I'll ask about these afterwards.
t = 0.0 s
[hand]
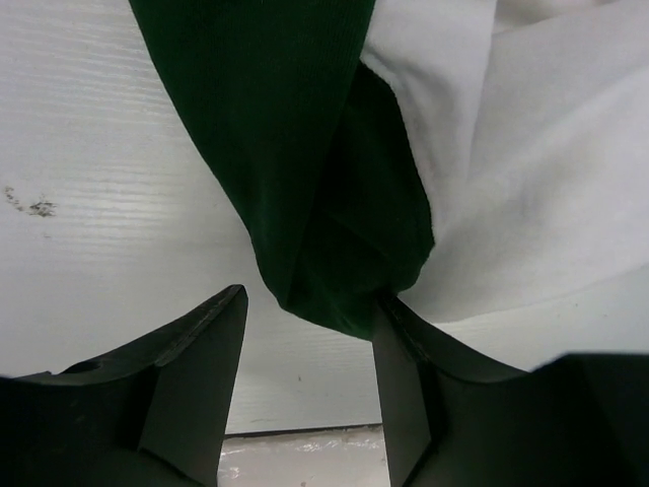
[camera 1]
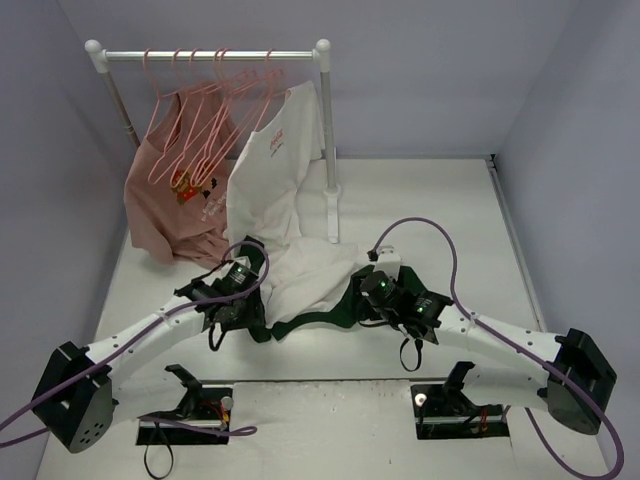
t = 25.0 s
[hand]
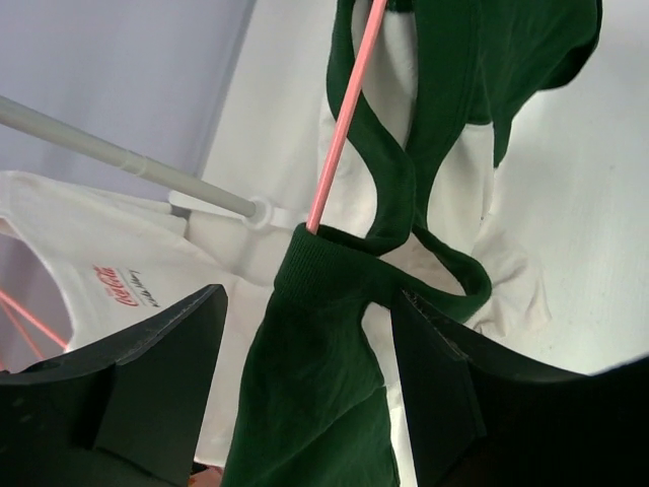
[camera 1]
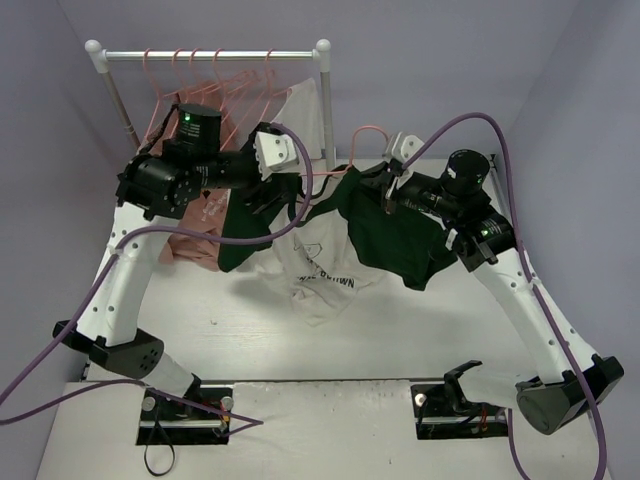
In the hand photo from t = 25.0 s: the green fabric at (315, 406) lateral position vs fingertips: 0.004 metres right.
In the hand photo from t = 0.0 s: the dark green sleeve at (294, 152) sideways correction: 0.003 metres left.
